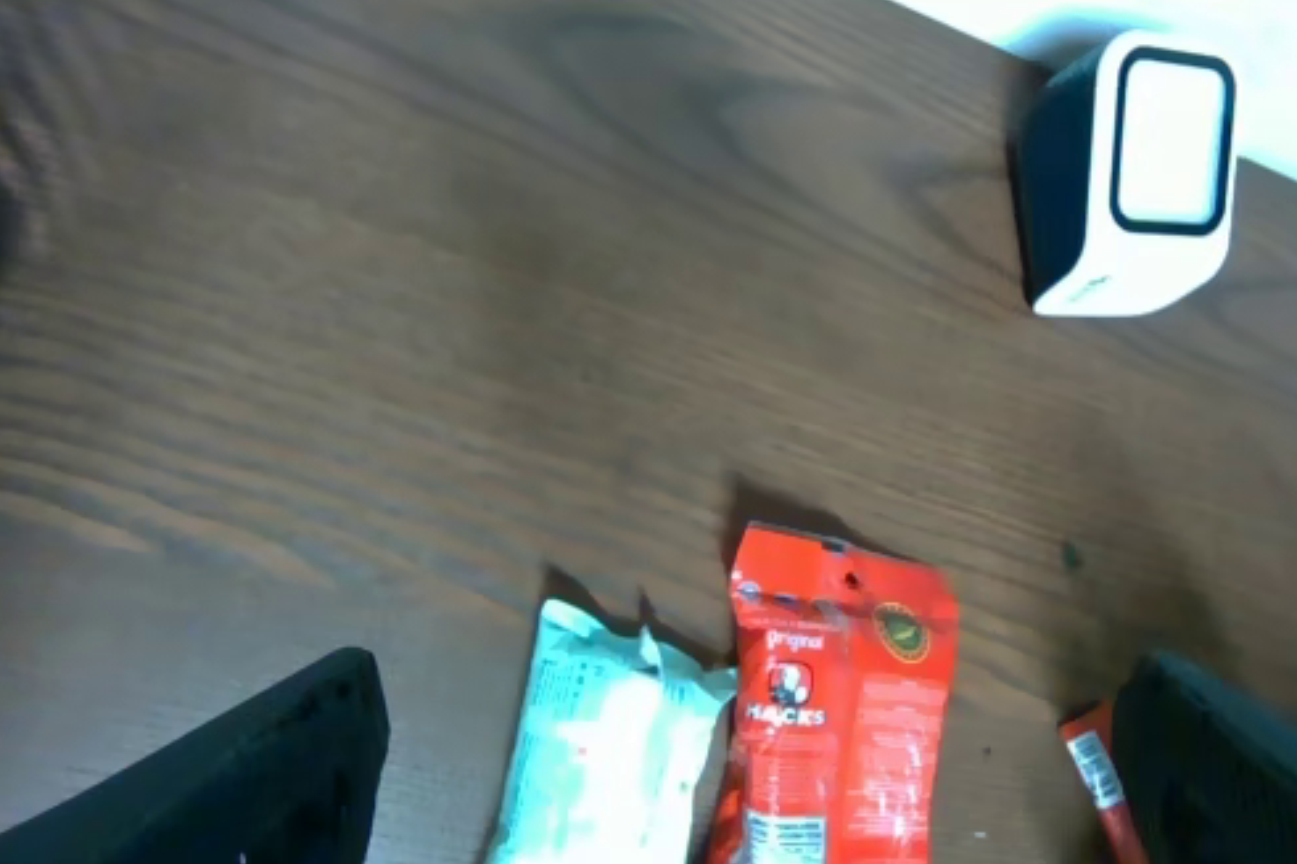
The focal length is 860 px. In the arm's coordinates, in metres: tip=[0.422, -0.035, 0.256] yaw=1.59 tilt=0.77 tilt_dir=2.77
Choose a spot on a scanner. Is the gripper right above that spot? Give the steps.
Scanner: at (1134, 173)
Spot straight below the gripper: (502, 631)
Offset right in the image: about 0.261 m
Offset up in the image: about 0.208 m
Image right, in the arm's axes = (cos(yaw), sin(yaw)) = (cos(1.59), sin(1.59)) = (-0.019, 1.000)
Image up, in the arm's axes = (-sin(yaw), cos(yaw)) = (-1.000, -0.019)
Move = offset right * image right + offset up * image up = 0.261 * (-0.019, 1.000) + 0.208 * (-1.000, -0.019) = (-0.213, 0.257) m
New position = tip + move = (0.422, -0.035) + (-0.213, 0.257) = (0.209, 0.222) m
Length of the move = sqrt((-0.213)^2 + 0.257^2) = 0.334 m
Lined up (within 0.02 m)? 0.334 >= 0.02, so no
